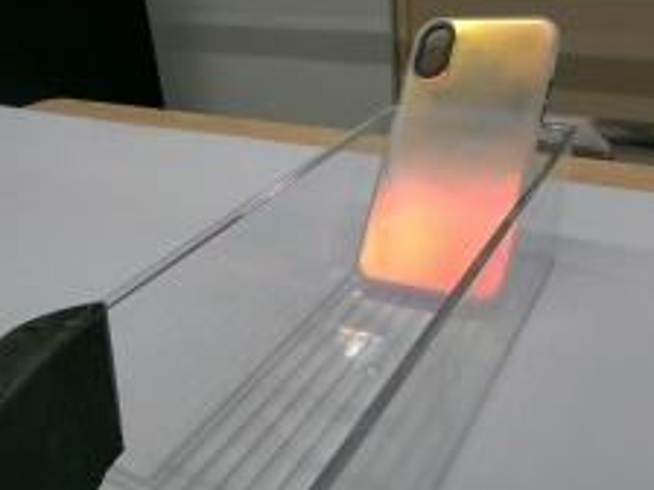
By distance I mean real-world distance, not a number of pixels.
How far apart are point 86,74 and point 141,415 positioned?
1.551 metres

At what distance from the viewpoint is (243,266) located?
25.4cm

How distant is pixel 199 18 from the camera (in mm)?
1746

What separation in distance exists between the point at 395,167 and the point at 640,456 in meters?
0.175

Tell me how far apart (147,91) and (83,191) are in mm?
1282

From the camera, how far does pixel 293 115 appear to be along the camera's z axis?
175.6cm

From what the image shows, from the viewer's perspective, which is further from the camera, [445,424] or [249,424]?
[249,424]

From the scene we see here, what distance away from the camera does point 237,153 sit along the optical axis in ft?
1.685

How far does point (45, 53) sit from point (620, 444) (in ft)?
5.121

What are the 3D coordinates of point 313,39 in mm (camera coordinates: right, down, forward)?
(-30, -509, 1611)

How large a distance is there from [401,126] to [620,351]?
0.151 meters

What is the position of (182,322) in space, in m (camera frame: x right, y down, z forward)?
(-0.051, 0.028, 0.228)

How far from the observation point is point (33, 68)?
1.476 m

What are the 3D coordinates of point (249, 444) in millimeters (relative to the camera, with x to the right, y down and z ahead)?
(-29, 75, 233)

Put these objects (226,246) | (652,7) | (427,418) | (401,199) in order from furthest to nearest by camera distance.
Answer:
(652,7) > (401,199) > (226,246) > (427,418)

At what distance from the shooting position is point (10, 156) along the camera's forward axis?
0.551 meters

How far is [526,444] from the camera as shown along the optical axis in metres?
0.221

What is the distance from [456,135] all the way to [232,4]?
150.9cm

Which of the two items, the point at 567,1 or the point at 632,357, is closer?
the point at 632,357

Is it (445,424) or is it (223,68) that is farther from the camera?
(223,68)

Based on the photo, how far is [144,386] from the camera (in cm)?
21.7

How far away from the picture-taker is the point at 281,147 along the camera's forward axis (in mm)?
514

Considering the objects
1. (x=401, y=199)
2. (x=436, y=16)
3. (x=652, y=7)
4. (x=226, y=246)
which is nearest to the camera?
(x=226, y=246)
